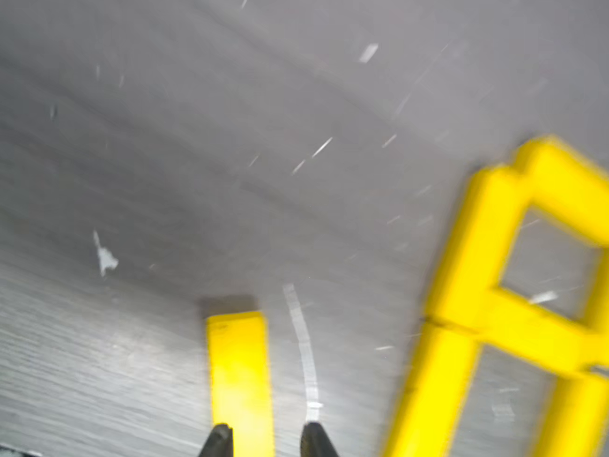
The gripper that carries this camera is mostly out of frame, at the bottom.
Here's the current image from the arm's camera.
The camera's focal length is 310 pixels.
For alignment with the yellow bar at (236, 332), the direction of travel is left.
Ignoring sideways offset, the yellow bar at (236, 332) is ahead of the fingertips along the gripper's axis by 5.8 cm.
